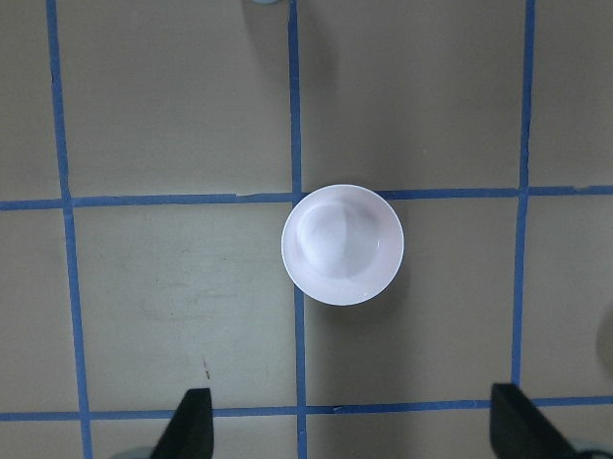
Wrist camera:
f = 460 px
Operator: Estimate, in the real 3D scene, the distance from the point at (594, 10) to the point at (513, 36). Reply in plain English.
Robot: Roughly 88 millimeters in a straight line.
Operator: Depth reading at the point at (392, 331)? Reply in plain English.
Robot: 500 millimeters from the camera.
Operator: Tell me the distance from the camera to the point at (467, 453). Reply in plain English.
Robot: The point at (467, 453) sits about 517 millimeters away.
